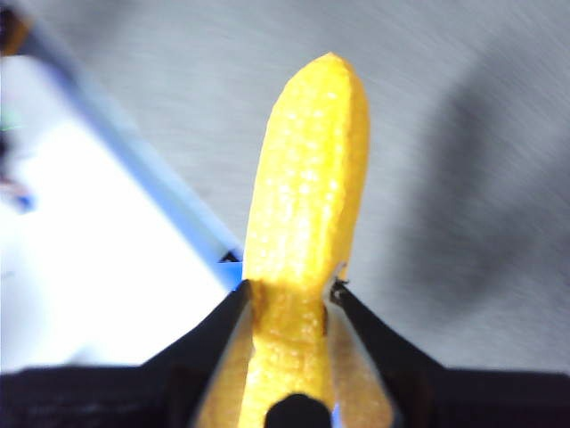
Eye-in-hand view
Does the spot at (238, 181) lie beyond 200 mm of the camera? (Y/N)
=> Y
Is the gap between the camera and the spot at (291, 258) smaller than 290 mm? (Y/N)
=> Y
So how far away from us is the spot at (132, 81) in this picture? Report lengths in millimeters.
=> 292 mm
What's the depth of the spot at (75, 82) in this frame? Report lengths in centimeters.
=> 31.1 cm
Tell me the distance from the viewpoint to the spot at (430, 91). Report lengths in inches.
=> 8.8 in
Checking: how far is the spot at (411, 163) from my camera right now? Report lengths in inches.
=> 9.0 in
